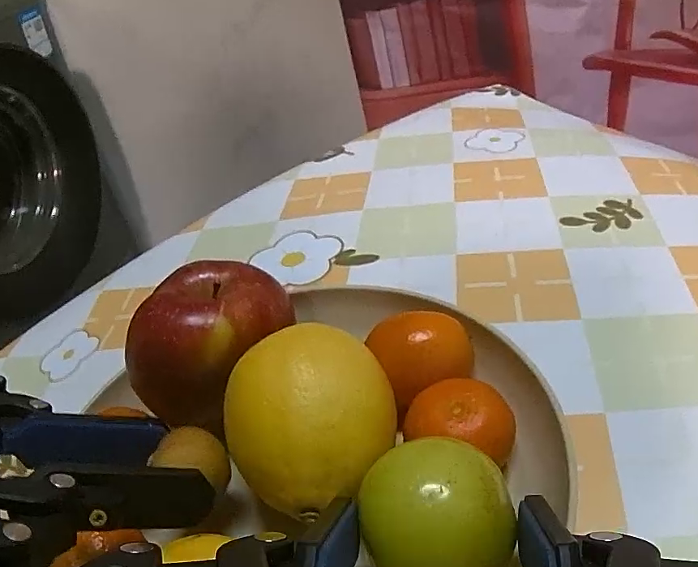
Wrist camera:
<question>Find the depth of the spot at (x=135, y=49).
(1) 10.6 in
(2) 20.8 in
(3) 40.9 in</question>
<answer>(3) 40.9 in</answer>
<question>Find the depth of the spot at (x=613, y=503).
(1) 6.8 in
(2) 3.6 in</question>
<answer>(1) 6.8 in</answer>
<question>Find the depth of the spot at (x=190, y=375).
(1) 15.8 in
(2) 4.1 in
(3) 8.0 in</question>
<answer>(3) 8.0 in</answer>
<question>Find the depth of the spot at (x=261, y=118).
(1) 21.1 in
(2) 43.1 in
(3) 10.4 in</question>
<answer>(2) 43.1 in</answer>
